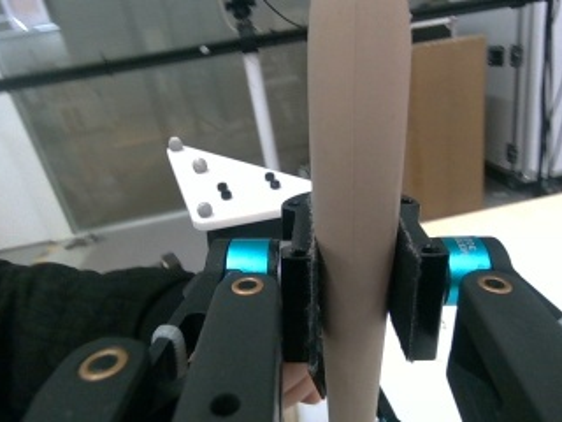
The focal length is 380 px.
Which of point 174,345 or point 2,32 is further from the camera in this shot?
point 2,32

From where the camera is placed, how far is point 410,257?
0.258 ft

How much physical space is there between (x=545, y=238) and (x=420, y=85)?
139.9 centimetres

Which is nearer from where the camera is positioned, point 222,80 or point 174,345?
point 174,345

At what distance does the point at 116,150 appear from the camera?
255.0 centimetres

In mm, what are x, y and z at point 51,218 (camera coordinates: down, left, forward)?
(54, 1569, 2725)

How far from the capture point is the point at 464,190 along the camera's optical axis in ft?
6.324

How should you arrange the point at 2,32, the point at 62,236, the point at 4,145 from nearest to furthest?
1. the point at 2,32
2. the point at 4,145
3. the point at 62,236

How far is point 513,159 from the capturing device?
2023 mm

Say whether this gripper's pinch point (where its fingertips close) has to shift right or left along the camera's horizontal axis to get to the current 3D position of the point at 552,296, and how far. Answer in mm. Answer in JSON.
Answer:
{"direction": "right", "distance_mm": 296}

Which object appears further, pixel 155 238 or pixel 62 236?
pixel 62 236

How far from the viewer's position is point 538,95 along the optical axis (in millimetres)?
1762

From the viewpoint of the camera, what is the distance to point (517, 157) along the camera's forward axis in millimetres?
1992

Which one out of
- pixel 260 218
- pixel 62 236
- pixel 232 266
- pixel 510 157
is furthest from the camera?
pixel 62 236

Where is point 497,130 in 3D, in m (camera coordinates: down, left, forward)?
(-0.459, -1.245, 2.099)

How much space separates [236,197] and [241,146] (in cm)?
244.1

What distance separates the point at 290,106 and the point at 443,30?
37.65 inches

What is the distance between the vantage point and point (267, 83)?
2.331 m

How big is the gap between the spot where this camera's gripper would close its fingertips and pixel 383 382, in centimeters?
31.2

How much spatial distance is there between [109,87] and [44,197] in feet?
2.954

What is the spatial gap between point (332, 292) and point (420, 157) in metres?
1.923

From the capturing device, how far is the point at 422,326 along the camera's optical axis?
0.259 ft

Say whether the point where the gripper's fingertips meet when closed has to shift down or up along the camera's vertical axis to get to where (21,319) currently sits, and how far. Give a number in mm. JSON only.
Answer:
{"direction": "down", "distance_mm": 72}

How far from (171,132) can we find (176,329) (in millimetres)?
2602

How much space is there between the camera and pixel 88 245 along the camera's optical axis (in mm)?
2663

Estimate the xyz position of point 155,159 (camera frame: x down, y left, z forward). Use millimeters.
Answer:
(-343, 822, 2581)

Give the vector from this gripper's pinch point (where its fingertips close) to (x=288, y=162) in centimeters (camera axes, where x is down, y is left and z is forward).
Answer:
(-32.5, -4.1, 241.0)
